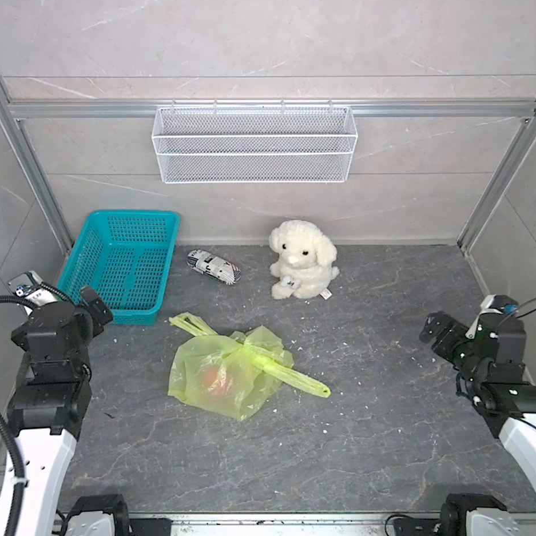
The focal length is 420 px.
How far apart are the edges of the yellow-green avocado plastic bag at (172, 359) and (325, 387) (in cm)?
32.4
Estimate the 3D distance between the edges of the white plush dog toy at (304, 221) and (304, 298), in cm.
22.3
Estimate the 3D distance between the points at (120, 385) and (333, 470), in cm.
49.9
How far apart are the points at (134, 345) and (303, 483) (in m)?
0.50
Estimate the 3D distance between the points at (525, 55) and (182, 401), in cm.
99.6
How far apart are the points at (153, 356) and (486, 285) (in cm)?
95.1
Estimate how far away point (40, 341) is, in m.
0.51
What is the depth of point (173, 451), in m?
0.86
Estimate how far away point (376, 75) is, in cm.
89.8
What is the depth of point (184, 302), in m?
1.10
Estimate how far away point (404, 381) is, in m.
0.96
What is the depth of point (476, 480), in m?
0.83
